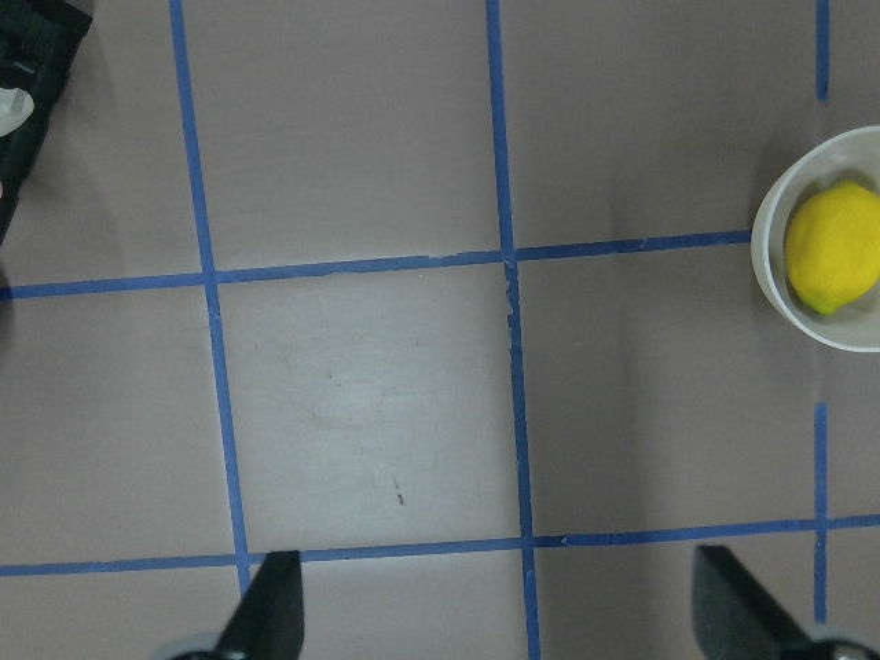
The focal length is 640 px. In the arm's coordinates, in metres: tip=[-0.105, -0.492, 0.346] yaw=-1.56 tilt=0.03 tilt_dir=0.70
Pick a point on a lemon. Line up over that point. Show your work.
Lemon: pixel (832, 239)
Spot straight below the gripper: (472, 365)
Offset right in the picture: about 0.249 m
Offset up in the picture: about 0.091 m
Picture right, in the arm's axes = (cos(yaw), sin(yaw)) = (cos(-1.56), sin(-1.56)) = (0.011, -1.000)
Picture up, in the arm's axes = (-sin(yaw), cos(yaw)) = (1.000, 0.011)
Move = offset right * picture right + offset up * picture up = 0.249 * (0.011, -1.000) + 0.091 * (1.000, 0.011) = (0.094, -0.248) m
New position = tip + move = (-0.105, -0.492) + (0.094, -0.248) = (-0.011, -0.740) m
Length of the move = sqrt(0.094^2 + (-0.248)^2) = 0.265 m
Lined up before moving (within 0.02 m)? 0.265 >= 0.02, so no
